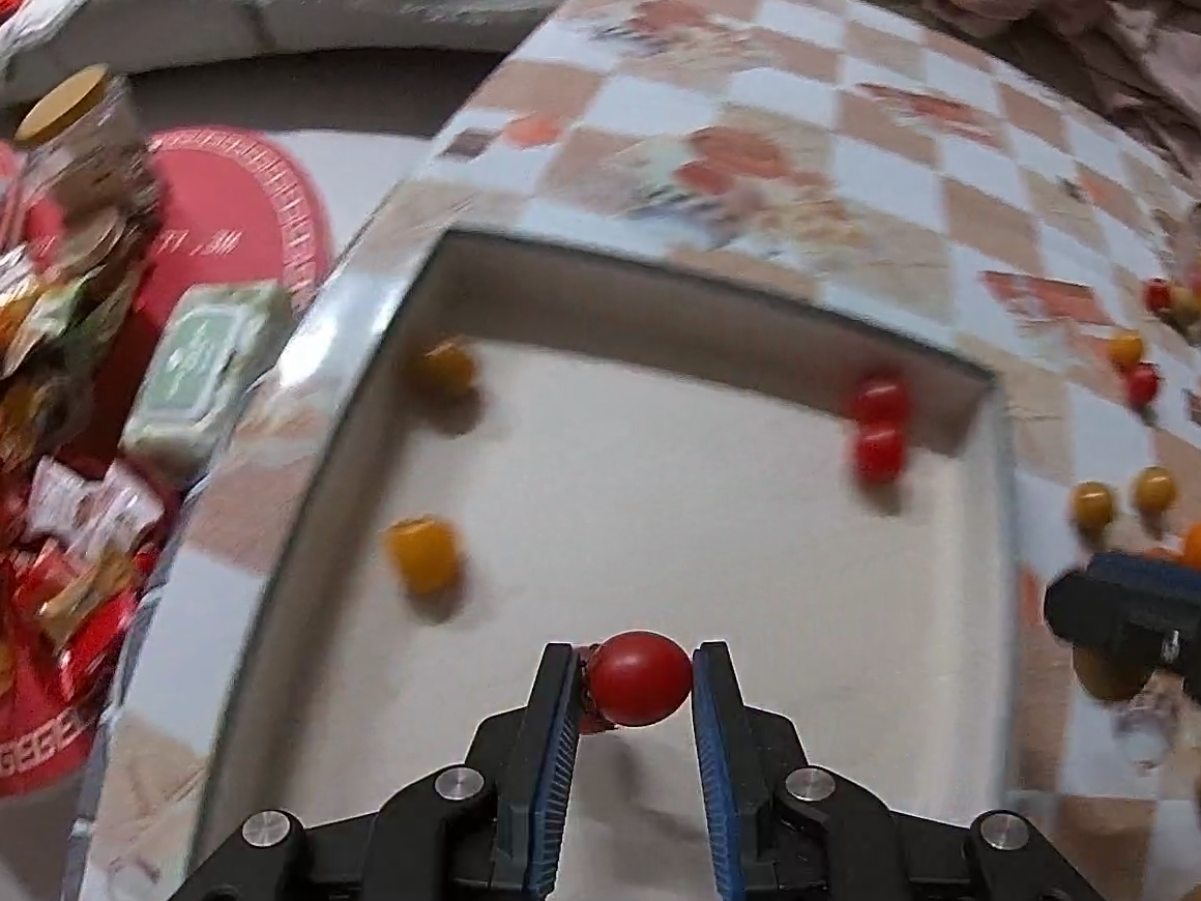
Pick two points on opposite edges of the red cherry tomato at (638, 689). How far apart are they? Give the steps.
True size ≈ 2.0 cm
Opposite edges: (638, 631), (638, 725)
Size in the image = 725 − 631 = 94 px
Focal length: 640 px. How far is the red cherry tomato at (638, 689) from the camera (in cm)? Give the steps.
Depth = focal length × true size ÷ size in the image = 640 × 2.0 ÷ 94 = 13.6 cm
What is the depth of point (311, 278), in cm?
46.5
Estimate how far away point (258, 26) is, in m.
0.887
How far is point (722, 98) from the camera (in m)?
0.309
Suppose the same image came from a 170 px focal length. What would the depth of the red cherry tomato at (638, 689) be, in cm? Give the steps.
Depth = focal length × true size ÷ size in the image = 170 × 2.0 ÷ 94 = 3.6 cm
